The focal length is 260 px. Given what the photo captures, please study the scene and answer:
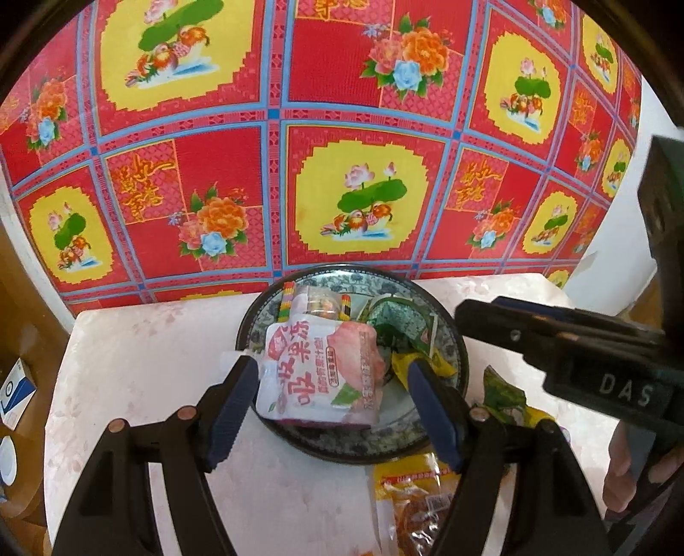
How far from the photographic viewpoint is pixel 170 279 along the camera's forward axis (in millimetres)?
224

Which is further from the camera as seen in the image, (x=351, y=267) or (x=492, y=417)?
(x=351, y=267)

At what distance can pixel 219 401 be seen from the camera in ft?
0.256

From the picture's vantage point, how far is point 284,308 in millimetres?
207

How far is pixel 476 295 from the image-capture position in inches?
10.12

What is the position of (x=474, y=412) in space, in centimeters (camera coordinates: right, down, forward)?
(4.8, 4.0, 7.1)

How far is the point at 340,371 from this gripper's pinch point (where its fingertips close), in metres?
0.025

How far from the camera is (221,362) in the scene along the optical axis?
0.566ft

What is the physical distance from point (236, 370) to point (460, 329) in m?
0.108

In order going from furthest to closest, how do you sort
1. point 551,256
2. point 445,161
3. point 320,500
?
point 551,256
point 445,161
point 320,500

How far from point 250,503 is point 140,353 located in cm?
14.9

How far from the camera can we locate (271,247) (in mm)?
226

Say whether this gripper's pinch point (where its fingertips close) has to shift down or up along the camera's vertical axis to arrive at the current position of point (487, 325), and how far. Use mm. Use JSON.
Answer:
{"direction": "up", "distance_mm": 19}

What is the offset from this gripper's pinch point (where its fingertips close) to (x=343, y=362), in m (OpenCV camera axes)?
(0.008, 0.008, 0.024)

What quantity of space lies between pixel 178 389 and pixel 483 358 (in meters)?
0.256

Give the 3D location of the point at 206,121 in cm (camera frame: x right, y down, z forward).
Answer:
(-8.5, -11.6, 13.6)

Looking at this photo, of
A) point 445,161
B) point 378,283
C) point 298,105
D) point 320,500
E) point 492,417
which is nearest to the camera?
point 492,417

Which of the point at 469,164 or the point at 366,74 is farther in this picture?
the point at 469,164

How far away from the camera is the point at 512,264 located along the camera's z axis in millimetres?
312

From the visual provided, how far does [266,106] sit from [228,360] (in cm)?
17.9

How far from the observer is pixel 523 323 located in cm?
8.5

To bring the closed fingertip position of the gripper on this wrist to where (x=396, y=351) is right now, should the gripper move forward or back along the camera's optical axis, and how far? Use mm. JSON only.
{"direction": "forward", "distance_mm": 56}

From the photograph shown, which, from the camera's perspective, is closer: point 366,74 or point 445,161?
point 366,74

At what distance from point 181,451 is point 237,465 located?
4.03 inches

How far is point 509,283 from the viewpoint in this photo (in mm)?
277

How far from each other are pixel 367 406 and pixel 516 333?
88mm

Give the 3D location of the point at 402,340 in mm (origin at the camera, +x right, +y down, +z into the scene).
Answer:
(52, 35, 184)
